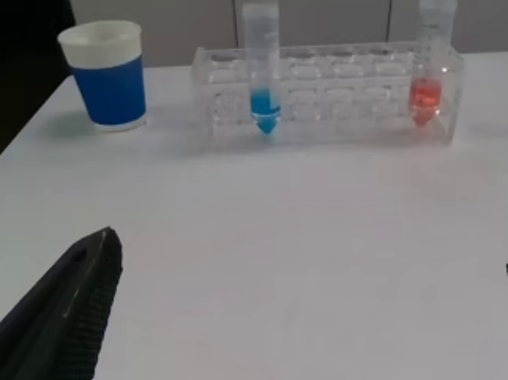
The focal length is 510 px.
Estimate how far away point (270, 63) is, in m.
0.45
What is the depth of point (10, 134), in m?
2.30
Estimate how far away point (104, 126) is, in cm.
52.0
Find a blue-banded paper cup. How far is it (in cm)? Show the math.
Location: (103, 48)
Edges: (98, 23), (107, 129)
Size in the image = √((107 − 98)² + (129 − 23)²) = 106 px
True size ≈ 10.6 cm
Distance = focal length × true size ÷ size in the image = 510 × 10.6 ÷ 106 = 51.0 cm
